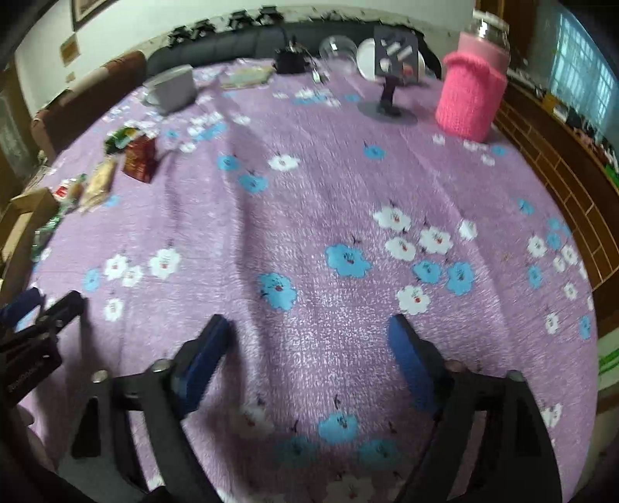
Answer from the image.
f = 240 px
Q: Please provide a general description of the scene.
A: A table is covered with a purple cloth bearing a pattern of blue and white flowers, and most of its near surface is clear. Several small wrapped items and a pale cup stand towards the left, while a bottle in a pink knitted cover stands at the far right. Parts of a black and blue gripper are visible along the lower edge of the image.
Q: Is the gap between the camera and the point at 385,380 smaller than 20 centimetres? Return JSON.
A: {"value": true}
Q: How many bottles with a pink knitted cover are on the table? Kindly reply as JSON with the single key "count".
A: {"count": 1}
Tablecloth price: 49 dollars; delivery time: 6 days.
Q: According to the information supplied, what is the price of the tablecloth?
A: The price of the tablecloth is 49 dollars.
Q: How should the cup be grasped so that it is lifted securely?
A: By its handle, keeping it upright.
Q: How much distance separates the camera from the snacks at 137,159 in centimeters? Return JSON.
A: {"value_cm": 18.0}
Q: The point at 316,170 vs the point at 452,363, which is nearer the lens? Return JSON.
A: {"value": "point at 452,363"}
